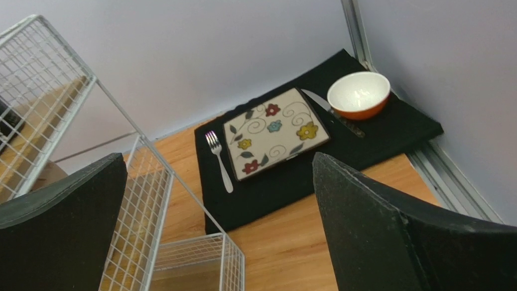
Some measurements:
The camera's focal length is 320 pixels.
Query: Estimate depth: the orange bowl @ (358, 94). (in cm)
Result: 64.6 cm
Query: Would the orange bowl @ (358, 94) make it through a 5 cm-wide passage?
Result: no
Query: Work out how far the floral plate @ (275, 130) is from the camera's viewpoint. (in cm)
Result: 73.1 cm
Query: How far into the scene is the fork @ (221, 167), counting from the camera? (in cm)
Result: 73.3 cm
